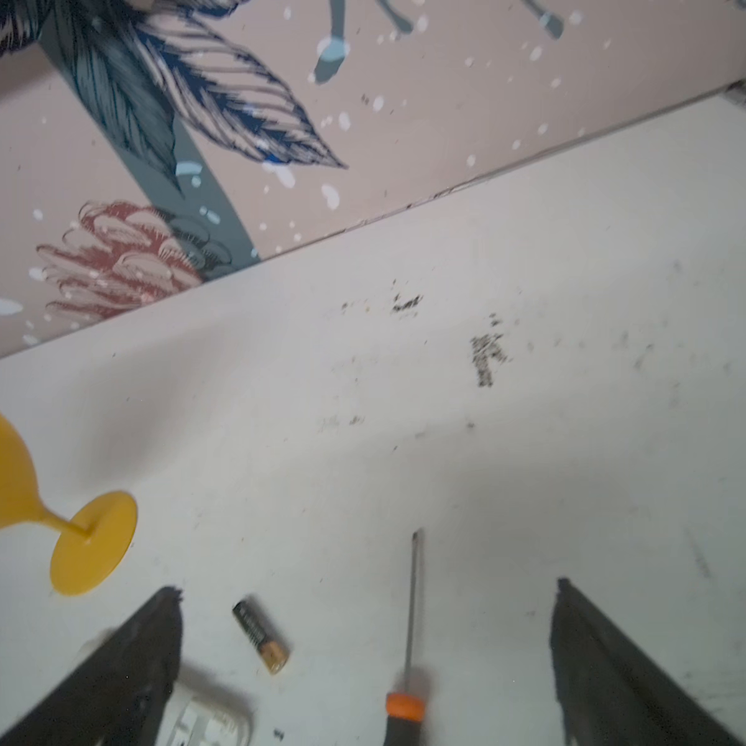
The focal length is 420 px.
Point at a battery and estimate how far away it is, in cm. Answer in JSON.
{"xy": [252, 625], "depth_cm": 24.0}
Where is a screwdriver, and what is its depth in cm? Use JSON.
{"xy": [405, 708], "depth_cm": 19.6}
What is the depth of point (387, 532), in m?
0.256
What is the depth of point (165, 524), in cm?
31.5
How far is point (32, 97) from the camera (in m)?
0.410
